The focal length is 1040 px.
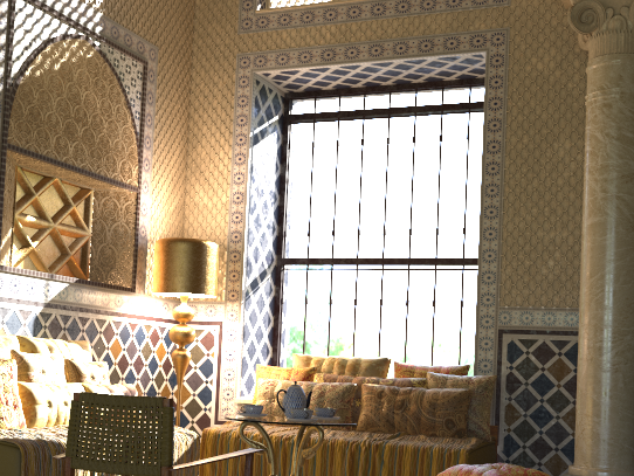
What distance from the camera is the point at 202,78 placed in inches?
509

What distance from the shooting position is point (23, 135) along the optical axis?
32.3 feet

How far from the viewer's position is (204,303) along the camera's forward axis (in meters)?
12.5

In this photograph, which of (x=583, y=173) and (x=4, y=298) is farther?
(x=583, y=173)

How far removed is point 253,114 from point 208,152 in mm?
721

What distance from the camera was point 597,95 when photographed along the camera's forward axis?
10.3 meters

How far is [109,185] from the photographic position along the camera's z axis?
447 inches

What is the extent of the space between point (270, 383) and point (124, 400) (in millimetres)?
6001

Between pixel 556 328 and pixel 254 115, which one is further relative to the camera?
pixel 254 115

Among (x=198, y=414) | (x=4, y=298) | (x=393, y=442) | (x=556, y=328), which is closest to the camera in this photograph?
(x=4, y=298)

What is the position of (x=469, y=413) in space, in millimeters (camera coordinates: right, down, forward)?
(1556, 1795, 10596)

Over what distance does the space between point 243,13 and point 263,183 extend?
2.06 m

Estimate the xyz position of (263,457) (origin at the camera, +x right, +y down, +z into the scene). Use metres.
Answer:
(-0.54, 2.26, 10.50)

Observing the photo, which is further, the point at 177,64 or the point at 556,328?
the point at 177,64

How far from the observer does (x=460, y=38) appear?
1178 cm

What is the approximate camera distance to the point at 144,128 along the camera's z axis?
11.9 metres

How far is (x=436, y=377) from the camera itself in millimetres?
10901

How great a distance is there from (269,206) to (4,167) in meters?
4.23

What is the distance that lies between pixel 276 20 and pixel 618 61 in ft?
14.0

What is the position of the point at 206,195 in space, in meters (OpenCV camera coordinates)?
(-1.36, -0.51, 12.70)

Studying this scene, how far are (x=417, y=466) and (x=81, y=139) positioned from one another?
15.6ft

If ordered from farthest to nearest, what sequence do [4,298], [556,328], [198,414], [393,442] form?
[198,414] → [556,328] → [393,442] → [4,298]

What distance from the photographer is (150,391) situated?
12.0 m
